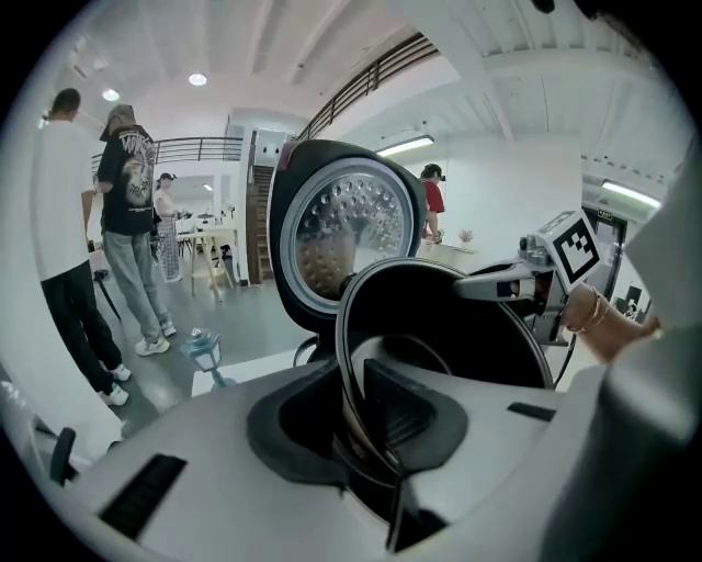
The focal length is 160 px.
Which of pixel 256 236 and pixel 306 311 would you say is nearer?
pixel 306 311

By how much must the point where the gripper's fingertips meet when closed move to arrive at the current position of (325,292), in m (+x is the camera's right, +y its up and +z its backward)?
(-0.047, 0.036, -0.134)

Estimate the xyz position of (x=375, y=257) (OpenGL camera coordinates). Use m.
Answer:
(0.041, 0.040, -0.275)

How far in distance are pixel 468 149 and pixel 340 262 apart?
3.051 m

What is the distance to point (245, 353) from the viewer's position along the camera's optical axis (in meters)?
1.061

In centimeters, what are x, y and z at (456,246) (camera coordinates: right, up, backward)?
(155.1, 50.8, -217.2)

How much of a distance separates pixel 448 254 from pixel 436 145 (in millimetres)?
1936

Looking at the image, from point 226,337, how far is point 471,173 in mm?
3509

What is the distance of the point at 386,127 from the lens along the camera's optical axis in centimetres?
200.5

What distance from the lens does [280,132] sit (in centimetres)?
391.1

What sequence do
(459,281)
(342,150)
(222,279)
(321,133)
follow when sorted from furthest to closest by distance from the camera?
(321,133) → (222,279) → (459,281) → (342,150)

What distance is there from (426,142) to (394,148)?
57.4 centimetres

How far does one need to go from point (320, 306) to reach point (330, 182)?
168 mm

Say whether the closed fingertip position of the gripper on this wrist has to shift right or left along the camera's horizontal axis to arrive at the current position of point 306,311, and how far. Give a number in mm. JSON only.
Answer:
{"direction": "left", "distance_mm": 69}

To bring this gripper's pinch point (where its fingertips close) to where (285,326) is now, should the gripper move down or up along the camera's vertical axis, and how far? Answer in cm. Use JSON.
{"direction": "down", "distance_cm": 37.6}

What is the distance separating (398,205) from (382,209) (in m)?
0.034

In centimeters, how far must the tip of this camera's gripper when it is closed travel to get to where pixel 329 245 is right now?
15.0

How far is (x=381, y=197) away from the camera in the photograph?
22.4 cm

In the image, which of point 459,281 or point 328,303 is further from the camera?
point 328,303

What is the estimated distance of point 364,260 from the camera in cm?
26.5

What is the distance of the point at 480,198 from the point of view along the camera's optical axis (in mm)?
1816

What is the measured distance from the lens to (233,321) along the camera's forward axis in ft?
4.432

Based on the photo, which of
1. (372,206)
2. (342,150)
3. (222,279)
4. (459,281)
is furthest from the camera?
(222,279)

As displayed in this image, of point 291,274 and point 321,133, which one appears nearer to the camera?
point 291,274

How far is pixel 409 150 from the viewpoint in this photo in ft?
8.537

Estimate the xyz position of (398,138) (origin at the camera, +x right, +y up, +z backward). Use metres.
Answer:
(0.823, 2.464, -2.296)

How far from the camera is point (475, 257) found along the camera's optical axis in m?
1.974
